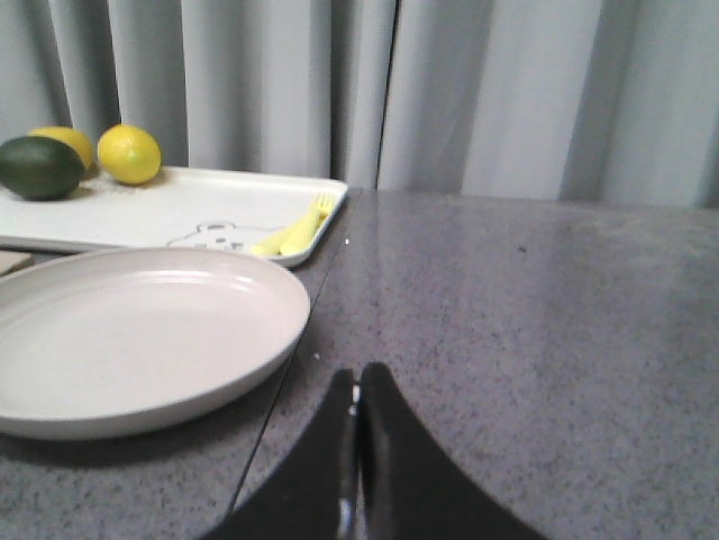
How far does the hand have to reach forward to get level with the plate at [126, 342]?
7.5 inches
Must the end effector translate rightward to align with the plate at [126, 342]?
no
